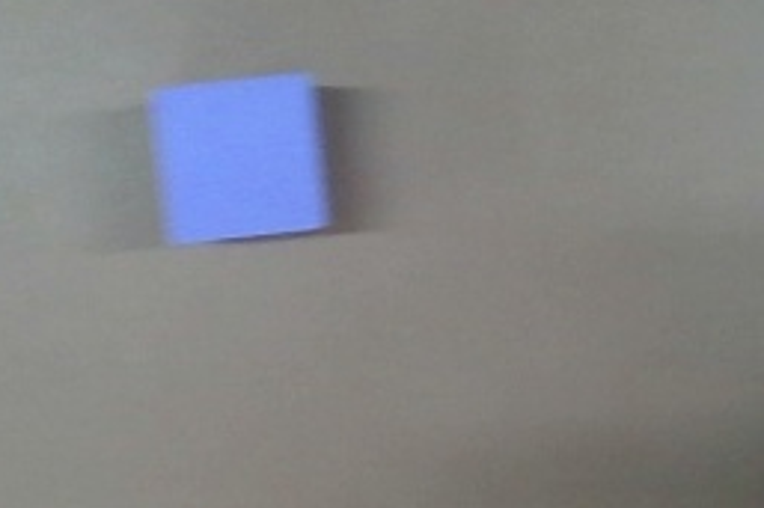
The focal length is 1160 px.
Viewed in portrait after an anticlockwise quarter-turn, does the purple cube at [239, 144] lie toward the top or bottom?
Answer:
bottom
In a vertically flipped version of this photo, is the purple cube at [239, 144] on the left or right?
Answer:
left
